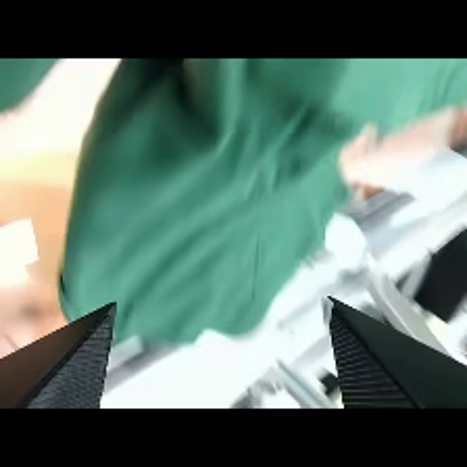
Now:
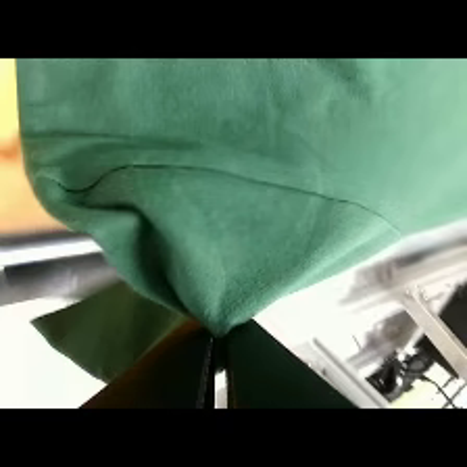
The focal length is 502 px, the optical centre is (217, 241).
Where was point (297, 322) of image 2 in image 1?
[260, 359]
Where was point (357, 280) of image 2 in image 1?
[308, 309]
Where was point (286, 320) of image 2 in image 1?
[248, 364]
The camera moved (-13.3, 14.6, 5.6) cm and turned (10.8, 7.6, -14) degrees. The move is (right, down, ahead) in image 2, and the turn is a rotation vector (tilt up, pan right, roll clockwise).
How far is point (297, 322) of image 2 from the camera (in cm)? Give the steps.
In image 1: (260, 359)
Lens distortion: small
Corrected for the turn = (260, 359) rotated by (-10.8, -7.6, 14) degrees = (150, 463)
Shift in x = 150 − 297 = -147 px
Pixels from centre = 150 − 217 = -67 px
Depth = (focal length × move right − pixels from centre × move ahead) / shift = (502 × (-13.3) − (-67) × 5.6) / (-147) = (-6676.6 − (-375.2)) / (-147) = -6301.4 / (-147) = 42.9 cm
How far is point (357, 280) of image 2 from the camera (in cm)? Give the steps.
In image 1: (308, 309)
Lens distortion: small
Corrected for the turn = (308, 309) rotated by (-10.8, -7.6, 14) degrees = (212, 420)
Shift in x = 212 − 357 = -145 px
Pixels from centre = 212 − 217 = -5 px
Depth = (focal length × move right − pixels from centre × move ahead) / shift = (502 × (-13.3) − (-5) × 5.6) / (-145) = (-6676.6 − (-28)) / (-145) = -6648.6 / (-145) = 45.9 cm
